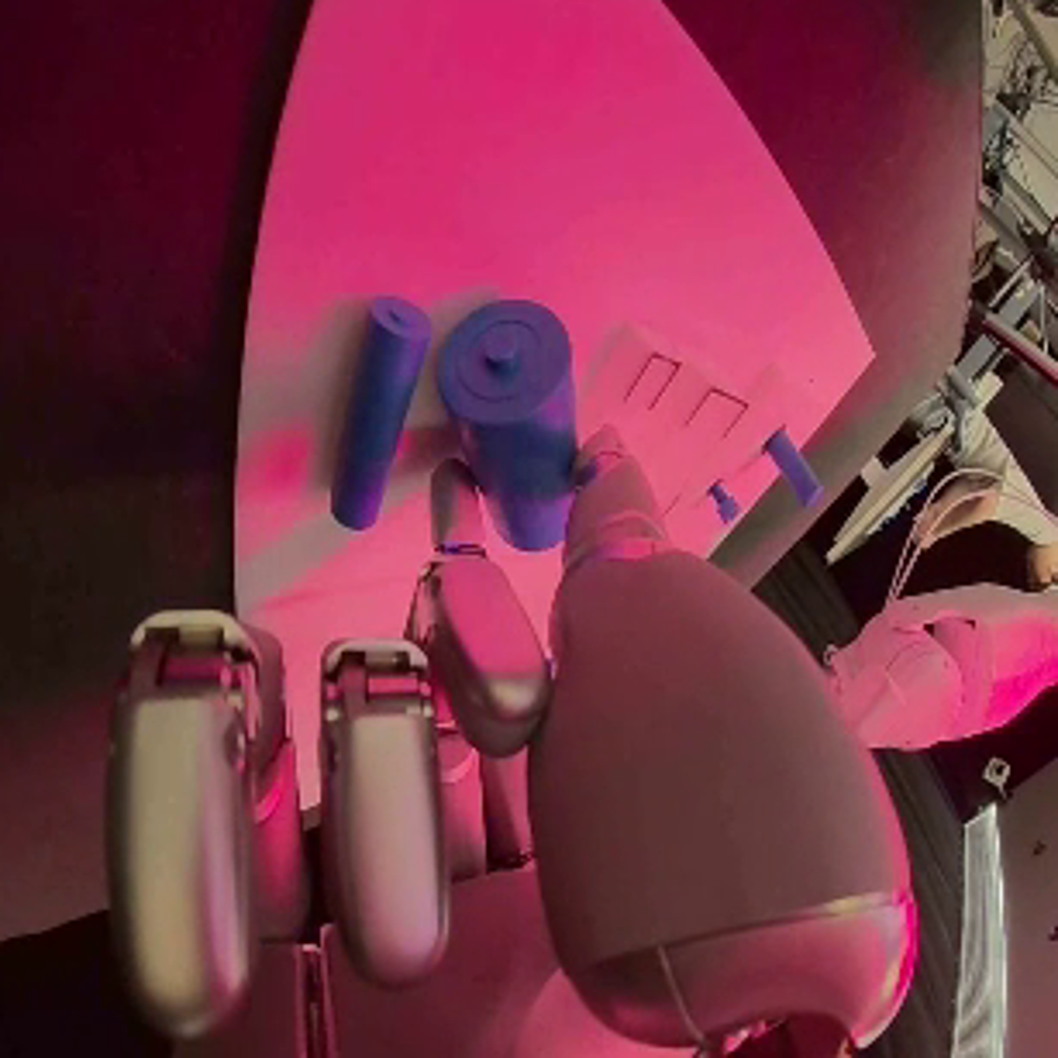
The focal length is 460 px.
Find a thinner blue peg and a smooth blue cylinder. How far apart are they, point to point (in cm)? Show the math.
Thinner blue peg: pixel (373, 411), depth ≈ 9.5 cm
Smooth blue cylinder: pixel (515, 404), depth ≈ 10.3 cm
Gap across the image ≈ 3.1 cm
Depth gap = 10.3 - 9.5 = 0.8 cm
Total distance = √(gap across the image² + depth gap²) = √(3.1² + 0.8²) = 3.2 cm
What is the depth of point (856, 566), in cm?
187.8
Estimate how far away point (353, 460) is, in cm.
10.3
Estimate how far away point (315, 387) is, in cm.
9.7
